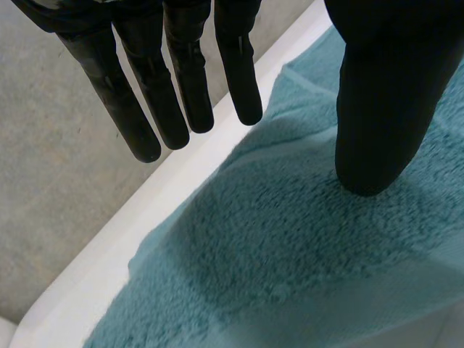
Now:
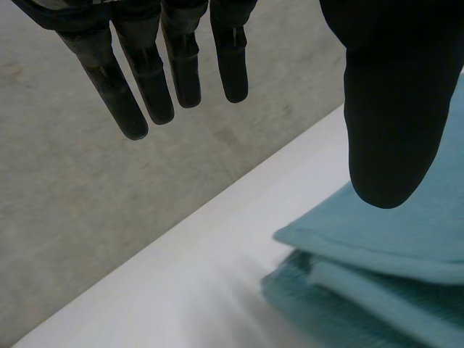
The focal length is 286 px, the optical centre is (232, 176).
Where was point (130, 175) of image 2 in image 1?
[106, 111]
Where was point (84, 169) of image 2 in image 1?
[53, 111]
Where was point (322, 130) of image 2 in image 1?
[297, 30]
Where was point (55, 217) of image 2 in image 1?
[36, 169]
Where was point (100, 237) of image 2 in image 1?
[91, 182]
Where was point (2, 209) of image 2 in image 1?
out of view
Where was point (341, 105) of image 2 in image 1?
[309, 5]
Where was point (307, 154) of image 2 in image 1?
[288, 51]
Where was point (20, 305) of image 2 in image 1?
[27, 266]
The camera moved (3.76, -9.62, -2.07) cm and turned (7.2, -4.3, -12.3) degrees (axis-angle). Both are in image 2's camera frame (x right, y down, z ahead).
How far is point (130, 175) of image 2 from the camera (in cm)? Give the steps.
Same point in image 1: (106, 111)
Lens distortion: small
Without the rotation = (106, 111) rotated by (-7.2, 4.3, 12.3) degrees = (145, 127)
Shift in y = 127 - 175 = -48 px
Pixels from centre = 127 - 176 = -49 px
Depth = (focal length * move down - pixels from centre * move ahead) / shift = (286 * (-9.62) - (-49) * (-2.07)) / (-48) = (-2751.32 - 101.43) / (-48) = -2852.75 / (-48) = 59.4 cm
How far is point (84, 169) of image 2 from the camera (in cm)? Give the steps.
Same point in image 1: (53, 111)
Lens distortion: small
Without the rotation = (53, 111) rotated by (-7.2, 4.3, 12.3) degrees = (99, 118)
Shift in y = 118 - 169 = -51 px
Pixels from centre = 118 - 176 = -58 px
Depth = (focal length * move down - pixels from centre * move ahead) / shift = (286 * (-9.62) - (-58) * (-2.07)) / (-51) = (-2751.32 - 120.06) / (-51) = -2871.38 / (-51) = 56.3 cm
